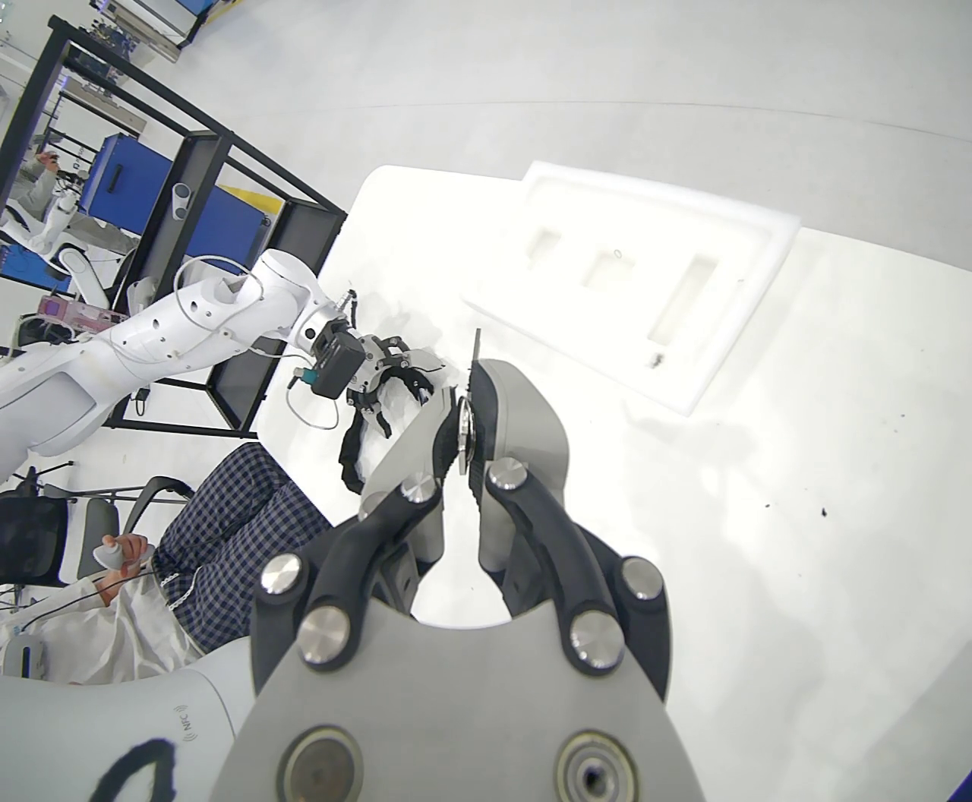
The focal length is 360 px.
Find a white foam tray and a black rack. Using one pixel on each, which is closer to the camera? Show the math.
White foam tray: at (642, 279), depth ≈ 38.3 cm
Black rack: at (305, 229), depth ≈ 114.9 cm
Compare the depths: 38.3 < 114.9
Closer: white foam tray
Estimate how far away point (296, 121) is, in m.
2.105
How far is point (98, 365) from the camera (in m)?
0.425
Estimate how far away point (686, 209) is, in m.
0.367
